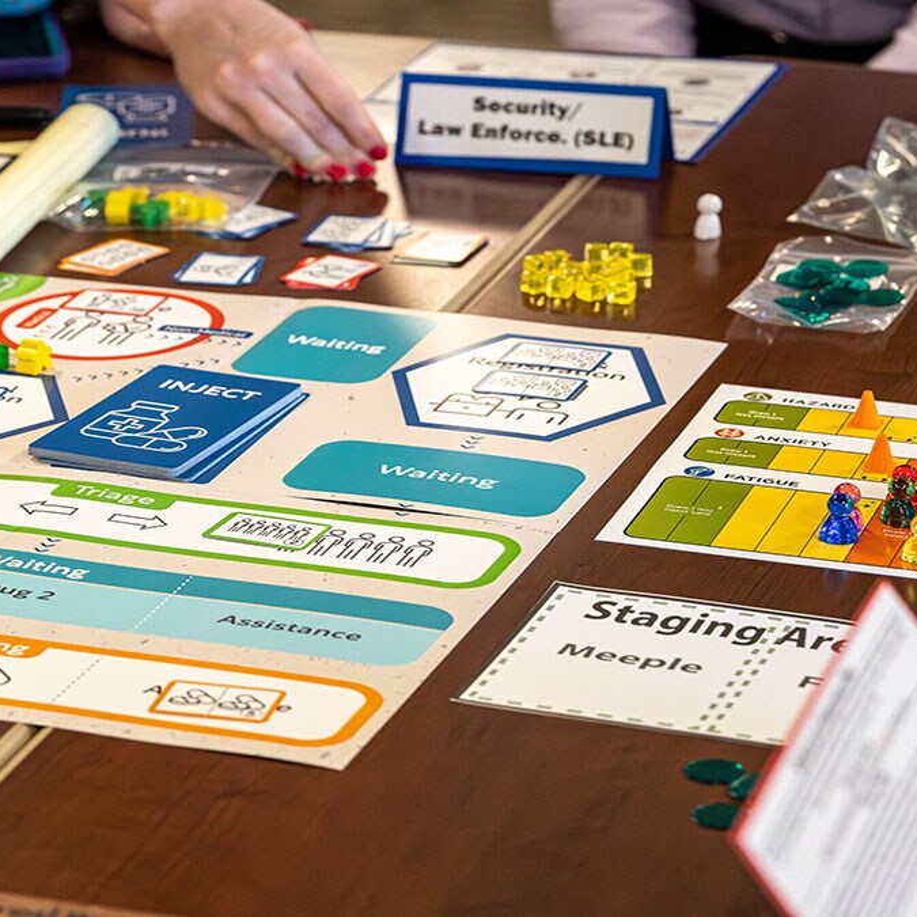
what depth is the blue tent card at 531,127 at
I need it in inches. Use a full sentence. From where the picture was taken, the blue tent card at 531,127 is about 61.5 in away.
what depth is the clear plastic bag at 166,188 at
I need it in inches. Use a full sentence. From where the picture was taken, the clear plastic bag at 166,188 is about 62.2 in away.
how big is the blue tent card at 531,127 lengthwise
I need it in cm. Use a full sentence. The span of the blue tent card at 531,127 along its longest direction is 13.5 cm.
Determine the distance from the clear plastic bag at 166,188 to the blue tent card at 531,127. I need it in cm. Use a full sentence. Between the clear plastic bag at 166,188 and the blue tent card at 531,127, the distance is 18.6 cm.
